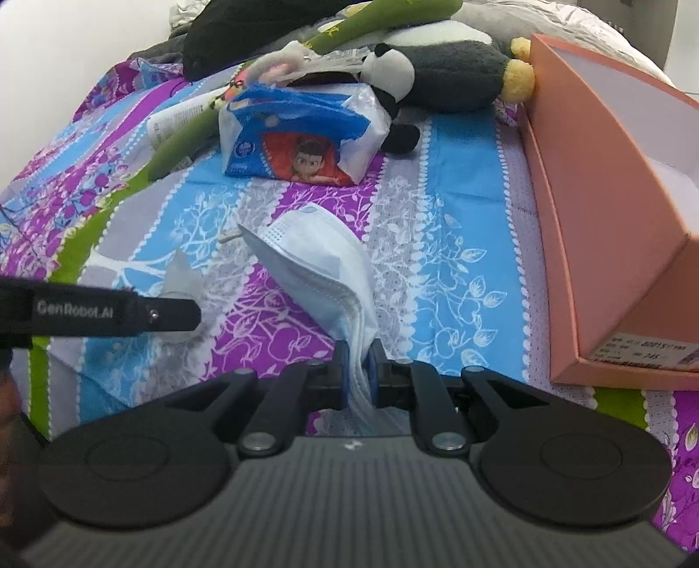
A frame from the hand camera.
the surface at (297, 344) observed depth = 17.9 centimetres
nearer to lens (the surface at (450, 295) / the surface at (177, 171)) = the surface at (450, 295)
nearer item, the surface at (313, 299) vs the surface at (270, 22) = the surface at (313, 299)
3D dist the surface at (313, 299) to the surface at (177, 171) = 24.8 centimetres
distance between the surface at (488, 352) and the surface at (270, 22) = 63.2 centimetres
